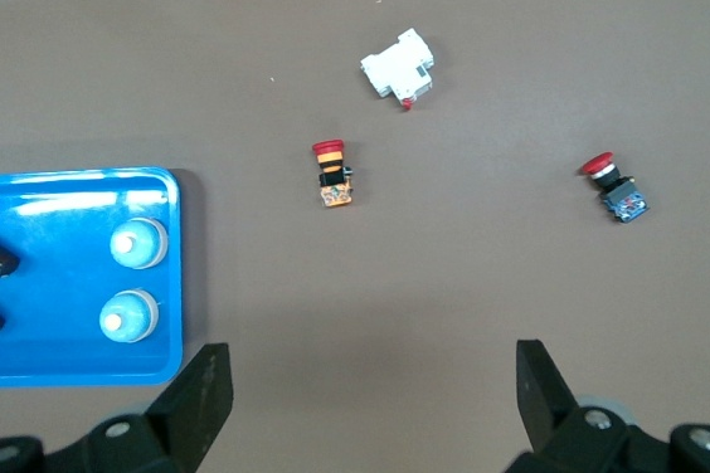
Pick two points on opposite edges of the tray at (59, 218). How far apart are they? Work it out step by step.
Real size ≈ 26.5 cm
Opposite edges: (88, 169), (91, 384)
Size in pixels = √((91 - 88)² + (384 - 169)²) = 215 px
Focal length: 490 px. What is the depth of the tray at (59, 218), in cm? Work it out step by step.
Depth = focal length × real size / size in pixels = 490 × 26.5 / 215 = 60.4 cm
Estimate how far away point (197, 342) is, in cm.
60.9
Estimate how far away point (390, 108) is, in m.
0.603
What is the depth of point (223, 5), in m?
0.632
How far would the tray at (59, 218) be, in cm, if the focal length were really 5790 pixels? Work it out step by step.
Depth = focal length × real size / size in pixels = 5790 × 26.5 / 215 = 713.7 cm
